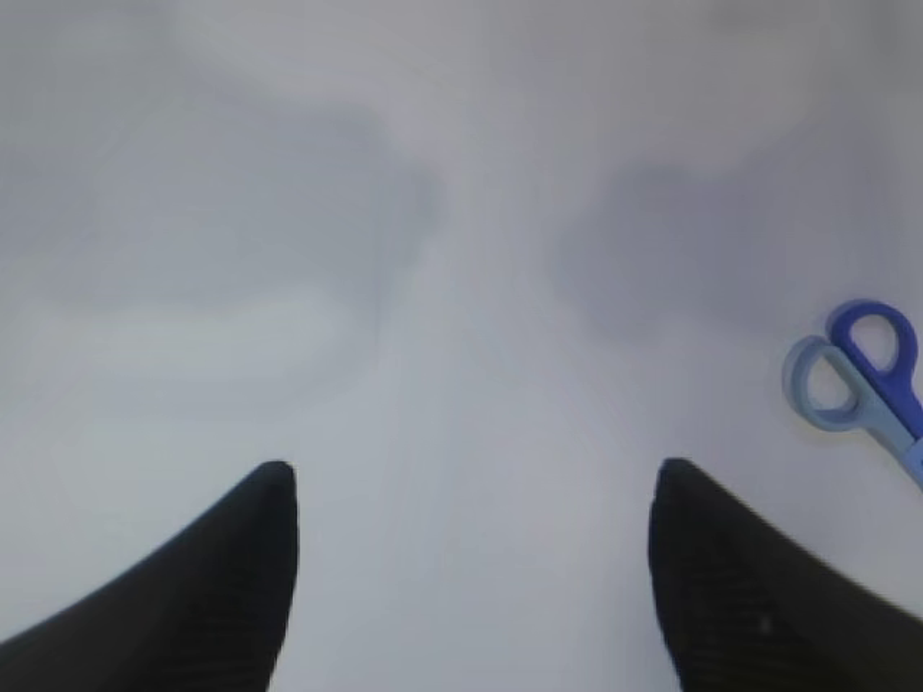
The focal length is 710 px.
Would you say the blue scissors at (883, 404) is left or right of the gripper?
right
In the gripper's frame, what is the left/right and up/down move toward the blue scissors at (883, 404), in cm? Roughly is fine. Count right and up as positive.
15, -5
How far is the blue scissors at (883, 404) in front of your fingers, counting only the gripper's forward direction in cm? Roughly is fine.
13
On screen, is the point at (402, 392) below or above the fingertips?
above
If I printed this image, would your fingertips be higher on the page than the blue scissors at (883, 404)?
no
